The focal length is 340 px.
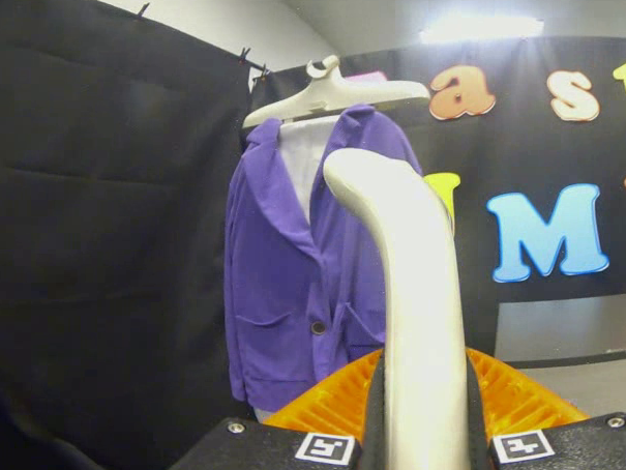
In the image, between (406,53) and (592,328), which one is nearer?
(592,328)

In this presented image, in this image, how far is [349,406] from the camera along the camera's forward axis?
100mm

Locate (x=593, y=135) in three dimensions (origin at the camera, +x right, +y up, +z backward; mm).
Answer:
(844, 353, -737)

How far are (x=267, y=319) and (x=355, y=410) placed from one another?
0.463 meters

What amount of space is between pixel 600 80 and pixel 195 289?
158.1 centimetres

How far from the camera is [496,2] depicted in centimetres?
187.1

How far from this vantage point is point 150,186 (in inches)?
37.64

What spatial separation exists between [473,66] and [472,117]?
0.245 meters

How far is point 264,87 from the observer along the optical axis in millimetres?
1388

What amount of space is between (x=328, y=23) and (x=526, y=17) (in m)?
1.867

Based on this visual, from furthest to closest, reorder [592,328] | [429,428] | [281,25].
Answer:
1. [281,25]
2. [592,328]
3. [429,428]

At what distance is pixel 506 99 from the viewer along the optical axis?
35.34 inches

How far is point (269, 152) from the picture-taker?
0.566m

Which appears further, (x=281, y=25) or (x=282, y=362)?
(x=281, y=25)

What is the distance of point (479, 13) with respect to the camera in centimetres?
210.4

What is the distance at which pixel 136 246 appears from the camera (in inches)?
35.43

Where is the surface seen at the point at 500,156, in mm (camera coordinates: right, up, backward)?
(569, 278, -905)

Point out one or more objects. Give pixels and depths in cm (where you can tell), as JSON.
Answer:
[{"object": "purple jacket", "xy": [298, 275], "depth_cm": 51.9}, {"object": "pale hanger", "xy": [329, 90]}, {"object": "garment steamer", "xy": [412, 305], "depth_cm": 11.5}]
